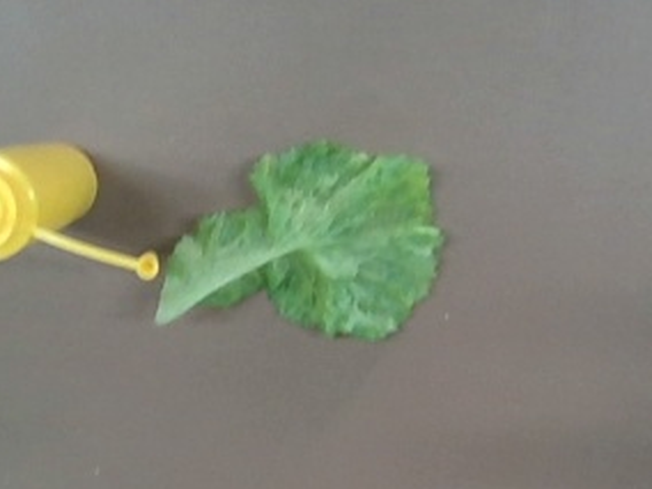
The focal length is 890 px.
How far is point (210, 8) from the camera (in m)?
0.50
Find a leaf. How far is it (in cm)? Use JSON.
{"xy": [340, 242], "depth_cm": 51.5}
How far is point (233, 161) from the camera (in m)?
0.52
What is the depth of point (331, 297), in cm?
52.4
